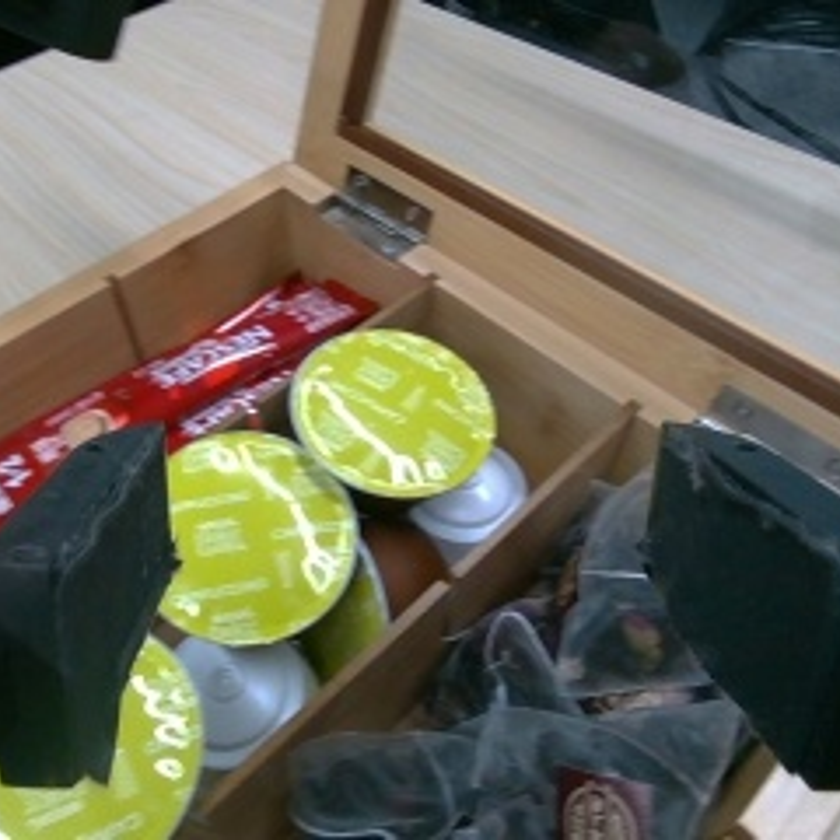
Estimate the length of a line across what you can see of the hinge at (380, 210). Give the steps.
Actual span ≈ 1.8 cm
Endpoints: (363, 239), (392, 191)
Apparent span = √((392 - 363)² + (239 - 191)²) = 56 px
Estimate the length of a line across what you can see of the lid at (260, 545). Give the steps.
Actual span ≈ 5.2 cm
Endpoints: (255, 643), (266, 434)
Apparent span = √((266 - 255)² + (643 - 434)²) = 209 px
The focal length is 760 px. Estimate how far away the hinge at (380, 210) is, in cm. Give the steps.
Distance = focal length · actual span / apparent span = 760 · 1.8 / 56 = 24.4 cm
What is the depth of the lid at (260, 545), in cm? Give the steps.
Distance = focal length · actual span / apparent span = 760 · 5.2 / 209 = 18.9 cm
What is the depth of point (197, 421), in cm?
22.6
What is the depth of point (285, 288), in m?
0.28
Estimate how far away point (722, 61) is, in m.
1.66
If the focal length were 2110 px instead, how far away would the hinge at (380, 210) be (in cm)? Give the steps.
Distance = focal length · actual span / apparent span = 2110 · 1.8 / 56 = 67.8 cm
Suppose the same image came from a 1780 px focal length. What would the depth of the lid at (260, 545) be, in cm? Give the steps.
Distance = focal length · actual span / apparent span = 1780 · 5.2 / 209 = 44.3 cm
